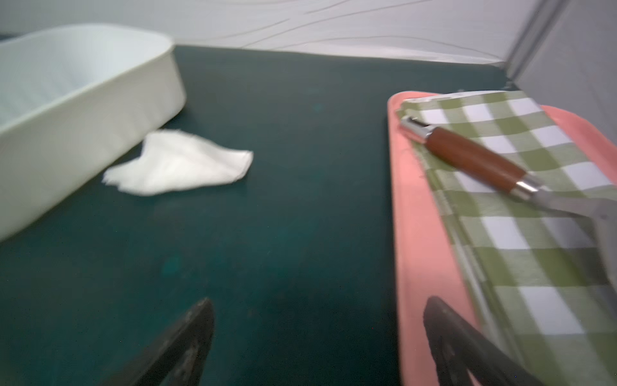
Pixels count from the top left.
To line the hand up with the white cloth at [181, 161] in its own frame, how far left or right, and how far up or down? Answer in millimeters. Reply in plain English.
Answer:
The in-plane displacement from the gripper axis to the white cloth at [181, 161] amounts to 119 mm left and 23 mm up.
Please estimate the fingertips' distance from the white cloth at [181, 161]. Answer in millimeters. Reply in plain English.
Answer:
The gap from the gripper tips to the white cloth at [181, 161] is around 168 mm.
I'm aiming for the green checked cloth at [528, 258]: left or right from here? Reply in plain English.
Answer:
Relative to the gripper, the green checked cloth at [528, 258] is on the right.
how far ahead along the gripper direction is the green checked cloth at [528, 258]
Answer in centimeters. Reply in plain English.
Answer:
Projected onto the approach axis, the distance from the fingertips to the green checked cloth at [528, 258] comes to 5.8 cm.
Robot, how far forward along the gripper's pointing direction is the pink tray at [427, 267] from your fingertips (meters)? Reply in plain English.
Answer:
Along the tool axis, the pink tray at [427, 267] sits beyond the tool tip by 0.051 m.
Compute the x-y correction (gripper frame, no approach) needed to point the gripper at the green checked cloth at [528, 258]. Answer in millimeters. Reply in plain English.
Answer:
The alignment correction needed for the green checked cloth at [528, 258] in the end effector's frame is 154 mm right and 25 mm down.
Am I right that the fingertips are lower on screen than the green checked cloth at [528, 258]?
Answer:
Yes.
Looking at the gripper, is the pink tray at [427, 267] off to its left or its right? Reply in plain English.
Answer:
Relative to the end effector, the pink tray at [427, 267] falls on the right.
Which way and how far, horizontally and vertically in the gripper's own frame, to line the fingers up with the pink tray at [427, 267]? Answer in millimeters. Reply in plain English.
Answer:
In the gripper's own frame, pointing the fingers straight at the pink tray at [427, 267] calls for a shift of 78 mm right and 26 mm down.
